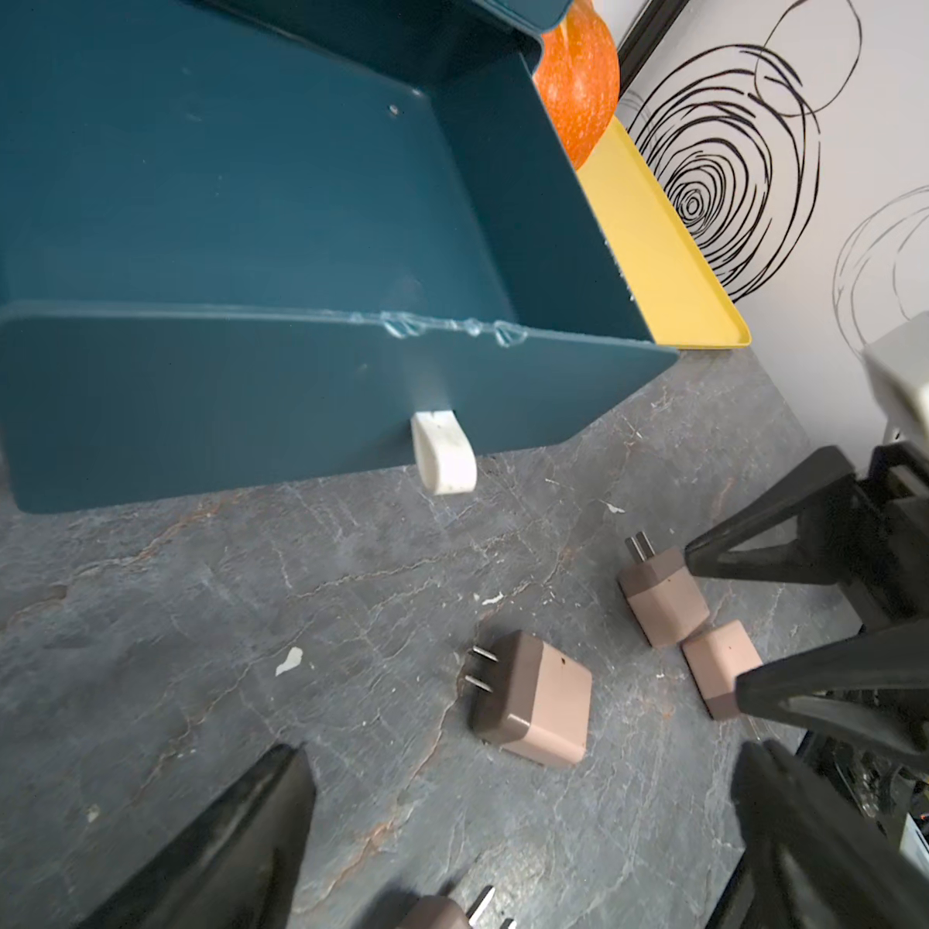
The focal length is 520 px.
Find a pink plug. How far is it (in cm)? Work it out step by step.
Location: (532, 699)
Endpoints: (480, 693), (589, 704)
Span in pixels = √((589 − 480)² + (704 − 693)²) = 110 px
Real span ≈ 5.0 cm
Distance = focal length × real span / span in pixels = 520 × 5.0 / 110 = 23.6 cm
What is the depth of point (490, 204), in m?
0.25
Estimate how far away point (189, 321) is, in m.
0.08
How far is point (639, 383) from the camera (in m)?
0.20
